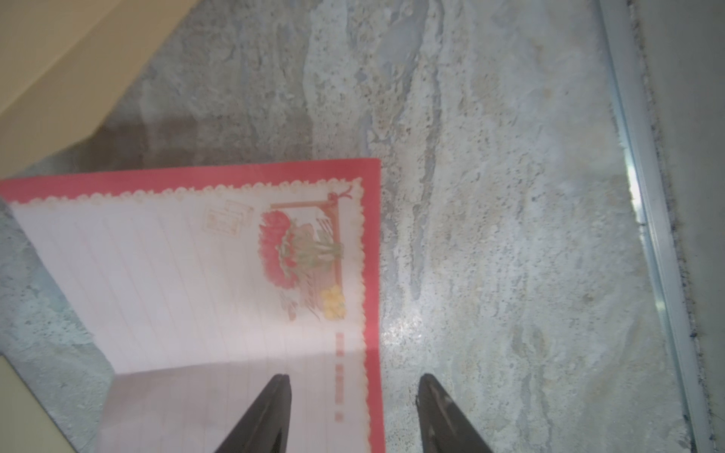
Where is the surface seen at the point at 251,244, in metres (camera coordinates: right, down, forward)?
(-0.042, 0.002, 0.106)

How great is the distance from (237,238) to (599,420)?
0.760ft

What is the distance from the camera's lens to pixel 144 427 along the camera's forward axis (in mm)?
118

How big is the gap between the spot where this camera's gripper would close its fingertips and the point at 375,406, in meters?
0.049

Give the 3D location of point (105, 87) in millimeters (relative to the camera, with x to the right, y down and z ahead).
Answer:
(-89, -52, 92)

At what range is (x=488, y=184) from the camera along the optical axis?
0.388 feet

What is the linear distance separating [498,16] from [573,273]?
0.120 meters

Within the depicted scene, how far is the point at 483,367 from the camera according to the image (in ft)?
0.457

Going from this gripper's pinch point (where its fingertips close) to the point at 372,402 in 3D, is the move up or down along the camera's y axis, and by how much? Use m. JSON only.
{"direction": "down", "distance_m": 0.028}

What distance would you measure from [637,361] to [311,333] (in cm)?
19.2

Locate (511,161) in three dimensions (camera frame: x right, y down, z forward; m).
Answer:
(0.074, -0.034, 0.117)

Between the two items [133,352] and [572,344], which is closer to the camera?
[133,352]

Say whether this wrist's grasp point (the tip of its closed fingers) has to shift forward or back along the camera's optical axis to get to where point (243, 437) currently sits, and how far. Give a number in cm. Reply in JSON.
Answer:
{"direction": "back", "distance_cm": 3.3}

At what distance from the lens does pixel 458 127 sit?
0.111 m

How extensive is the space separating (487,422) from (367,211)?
0.138 metres

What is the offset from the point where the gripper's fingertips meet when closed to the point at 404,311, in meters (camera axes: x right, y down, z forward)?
(0.026, -0.017, 0.032)

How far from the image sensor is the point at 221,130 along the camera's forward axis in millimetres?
102

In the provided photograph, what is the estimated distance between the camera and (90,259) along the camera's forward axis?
0.101m

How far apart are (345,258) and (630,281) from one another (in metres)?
0.158

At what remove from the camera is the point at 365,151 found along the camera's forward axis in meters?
0.109

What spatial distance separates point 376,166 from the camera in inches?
4.14

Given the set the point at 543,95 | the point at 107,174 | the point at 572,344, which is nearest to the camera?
the point at 107,174

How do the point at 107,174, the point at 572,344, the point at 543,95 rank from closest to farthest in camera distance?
the point at 107,174 → the point at 543,95 → the point at 572,344

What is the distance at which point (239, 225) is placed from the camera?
0.339ft

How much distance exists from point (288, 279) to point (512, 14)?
0.141 m

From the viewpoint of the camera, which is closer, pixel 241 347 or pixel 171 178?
pixel 171 178

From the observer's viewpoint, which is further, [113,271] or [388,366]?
[388,366]
